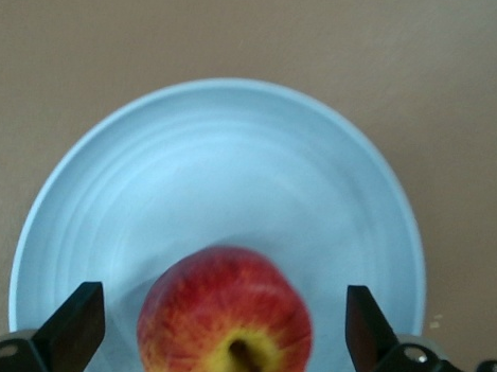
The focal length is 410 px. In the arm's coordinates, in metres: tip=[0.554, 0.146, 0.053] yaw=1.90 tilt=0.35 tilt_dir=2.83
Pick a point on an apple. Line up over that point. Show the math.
Apple: at (224, 332)
Where the gripper would land: (226, 309)
Offset right in the image ≈ -0.003 m
Offset up in the image ≈ -0.006 m
Image right, in the arm's axes = (cos(yaw), sin(yaw)) = (cos(1.90), sin(1.90)) = (-0.323, 0.946)
Image up, in the arm's axes = (-sin(yaw), cos(yaw)) = (-0.946, -0.323)
Move = offset right * image right + offset up * image up = -0.003 * (-0.323, 0.946) + (-0.006) * (-0.946, -0.323) = (0.007, -0.001) m
New position = tip + move = (0.554, 0.146) + (0.007, -0.001) = (0.561, 0.145) m
Length of the move = sqrt(0.007^2 + (-0.001)^2) = 0.007 m
Lined up before the move (within 0.02 m)? 0.007 < 0.02, so yes
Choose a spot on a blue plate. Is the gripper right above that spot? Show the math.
Blue plate: at (243, 162)
Where the gripper would land: (226, 309)
Offset right in the image ≈ 0.016 m
Offset up in the image ≈ 0.068 m
Image right, in the arm's axes = (cos(yaw), sin(yaw)) = (cos(1.90), sin(1.90)) = (-0.323, 0.946)
Image up, in the arm's axes = (-sin(yaw), cos(yaw)) = (-0.946, -0.323)
Move = offset right * image right + offset up * image up = 0.016 * (-0.323, 0.946) + 0.068 * (-0.946, -0.323) = (-0.069, -0.007) m
New position = tip + move = (0.554, 0.146) + (-0.069, -0.007) = (0.485, 0.139) m
Length of the move = sqrt((-0.069)^2 + (-0.007)^2) = 0.069 m
Lined up (within 0.02 m)? 0.069 >= 0.02, so no
